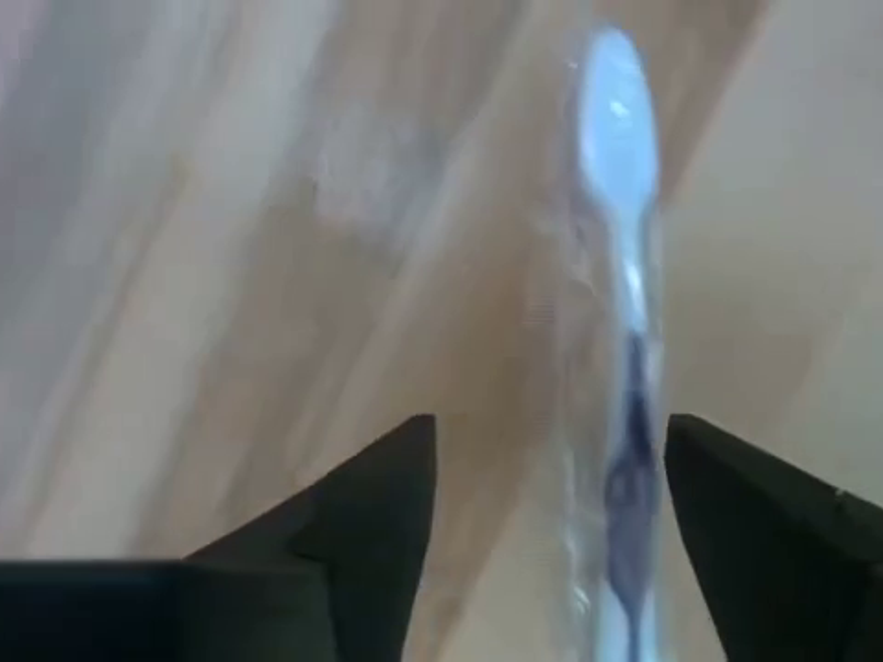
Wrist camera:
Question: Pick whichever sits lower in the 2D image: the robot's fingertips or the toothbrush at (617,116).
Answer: the robot's fingertips

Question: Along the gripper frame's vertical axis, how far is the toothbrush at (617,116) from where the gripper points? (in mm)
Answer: 56 millimeters up

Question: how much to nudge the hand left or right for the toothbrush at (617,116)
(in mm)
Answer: 13 millimeters right

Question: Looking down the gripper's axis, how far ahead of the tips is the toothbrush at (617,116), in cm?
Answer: ~3.8 centimeters

